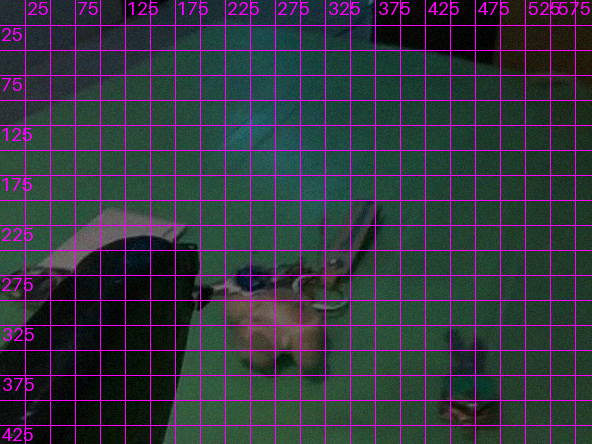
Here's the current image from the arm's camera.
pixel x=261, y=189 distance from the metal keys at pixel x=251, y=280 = 9.3 cm
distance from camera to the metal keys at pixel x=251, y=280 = 33.6 cm
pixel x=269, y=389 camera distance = 28.3 cm
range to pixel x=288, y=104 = 52.8 cm
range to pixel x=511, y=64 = 60.1 cm
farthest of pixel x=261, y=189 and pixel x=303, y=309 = pixel x=261, y=189
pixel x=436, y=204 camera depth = 40.2 cm
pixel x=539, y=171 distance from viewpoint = 43.9 cm
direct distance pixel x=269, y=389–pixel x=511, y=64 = 44.3 cm
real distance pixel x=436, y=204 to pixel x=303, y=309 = 14.5 cm
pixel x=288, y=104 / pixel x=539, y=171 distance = 20.3 cm
